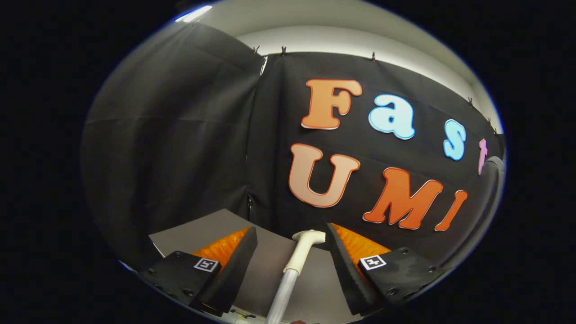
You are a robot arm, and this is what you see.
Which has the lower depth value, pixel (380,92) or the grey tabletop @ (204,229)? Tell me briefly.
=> The grey tabletop @ (204,229), it seems.
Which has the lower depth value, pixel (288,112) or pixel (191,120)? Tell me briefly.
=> Pixel (191,120), it seems.
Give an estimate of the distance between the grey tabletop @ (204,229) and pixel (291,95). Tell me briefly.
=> About 82.9 cm.
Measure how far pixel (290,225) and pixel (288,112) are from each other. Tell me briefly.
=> Best guess: 74.9 cm.
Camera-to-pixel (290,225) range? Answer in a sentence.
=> Pixel (290,225) sits about 82.6 cm away.
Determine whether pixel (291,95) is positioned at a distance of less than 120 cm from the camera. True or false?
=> true
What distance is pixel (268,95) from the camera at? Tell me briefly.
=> Depth: 78.2 cm.
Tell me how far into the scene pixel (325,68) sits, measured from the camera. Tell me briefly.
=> Somewhere near 66.2 cm.
